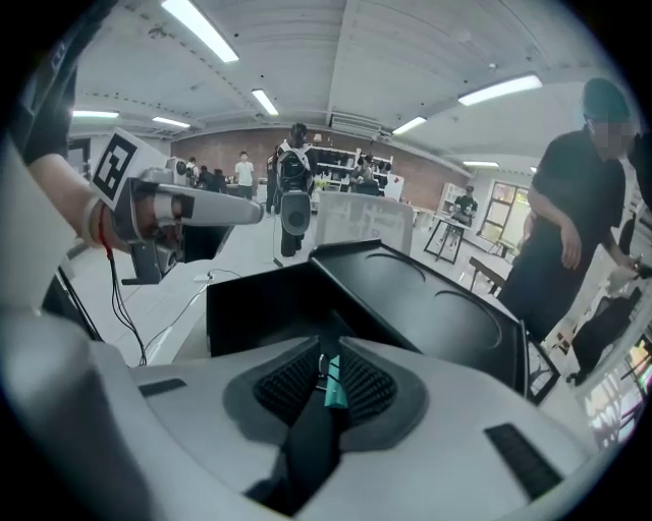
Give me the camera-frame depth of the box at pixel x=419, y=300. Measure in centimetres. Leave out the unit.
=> 13.7
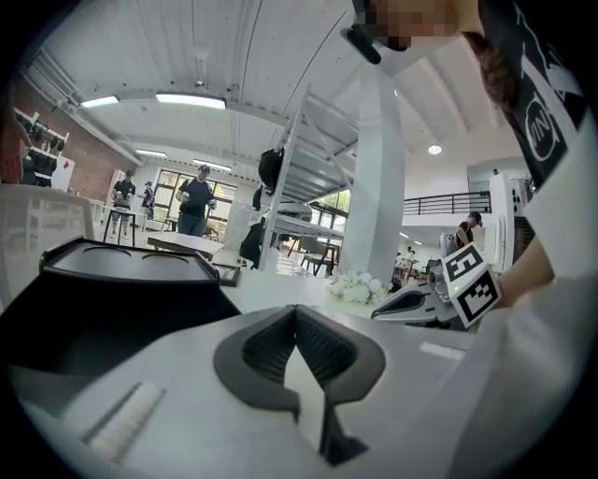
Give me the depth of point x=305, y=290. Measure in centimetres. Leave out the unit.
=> 45.9
